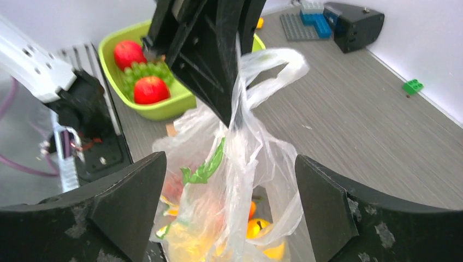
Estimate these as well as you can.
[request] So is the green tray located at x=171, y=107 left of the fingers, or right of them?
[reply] left
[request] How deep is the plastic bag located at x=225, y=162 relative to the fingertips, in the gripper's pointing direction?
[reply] 3.3 cm
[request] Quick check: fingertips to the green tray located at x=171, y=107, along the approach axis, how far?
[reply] 26.8 cm
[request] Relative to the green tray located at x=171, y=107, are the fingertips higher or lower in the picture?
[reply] lower
